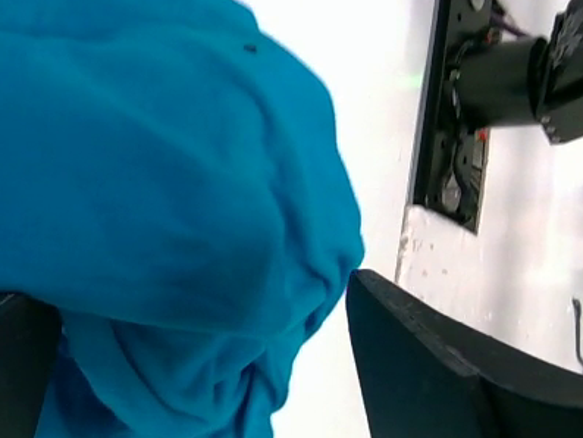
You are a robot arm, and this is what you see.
The lateral offset of the cloth located at column 15, row 100 from the gripper fingertips is 42 mm left.
Counting only the direction the gripper points, the cloth located at column 15, row 100 is ahead of the jaw tips by 20 mm.
